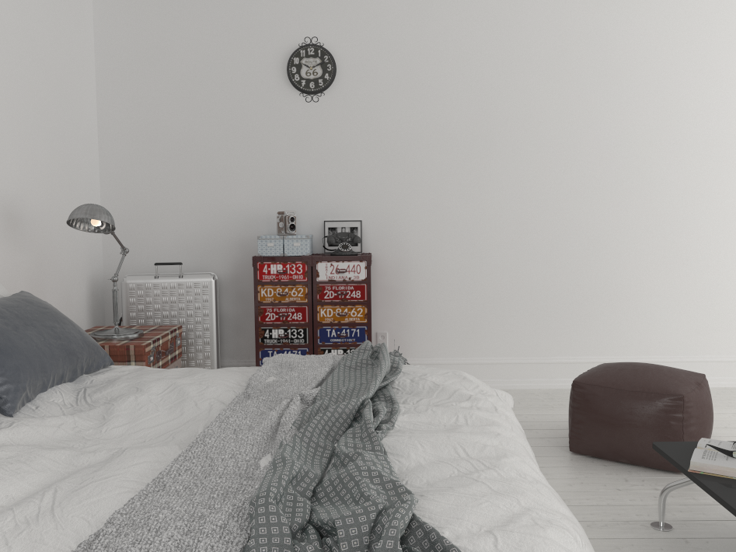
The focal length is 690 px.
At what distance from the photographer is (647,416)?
3112 mm

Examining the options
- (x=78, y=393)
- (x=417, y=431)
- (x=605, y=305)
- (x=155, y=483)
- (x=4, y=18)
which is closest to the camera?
(x=155, y=483)

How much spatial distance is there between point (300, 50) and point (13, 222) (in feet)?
6.82

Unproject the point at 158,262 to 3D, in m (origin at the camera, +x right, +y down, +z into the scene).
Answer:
(-1.42, -0.09, 4.67)

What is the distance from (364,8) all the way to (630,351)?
2892 millimetres

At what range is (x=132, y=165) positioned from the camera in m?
4.61

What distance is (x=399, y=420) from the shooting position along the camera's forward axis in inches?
85.0

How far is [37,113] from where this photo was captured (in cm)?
378

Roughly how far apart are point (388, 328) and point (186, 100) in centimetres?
204

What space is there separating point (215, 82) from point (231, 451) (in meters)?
3.38

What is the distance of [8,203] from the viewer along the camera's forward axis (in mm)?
3475

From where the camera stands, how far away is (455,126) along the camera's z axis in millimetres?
4569

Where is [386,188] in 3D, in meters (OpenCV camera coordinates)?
(0.12, -0.58, 4.61)

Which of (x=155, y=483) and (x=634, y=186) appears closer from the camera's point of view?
(x=155, y=483)

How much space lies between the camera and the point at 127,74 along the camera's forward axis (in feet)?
15.0

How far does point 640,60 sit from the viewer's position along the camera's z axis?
4521 mm

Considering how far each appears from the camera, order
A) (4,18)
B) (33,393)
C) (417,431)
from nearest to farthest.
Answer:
(417,431) < (33,393) < (4,18)

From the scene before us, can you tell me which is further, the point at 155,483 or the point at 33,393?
the point at 33,393

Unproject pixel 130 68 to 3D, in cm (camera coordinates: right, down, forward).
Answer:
(-158, -138, 456)

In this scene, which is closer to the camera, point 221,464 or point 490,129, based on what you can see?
point 221,464

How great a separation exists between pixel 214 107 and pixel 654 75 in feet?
9.53

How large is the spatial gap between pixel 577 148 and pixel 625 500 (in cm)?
250

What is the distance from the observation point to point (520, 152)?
15.0 ft
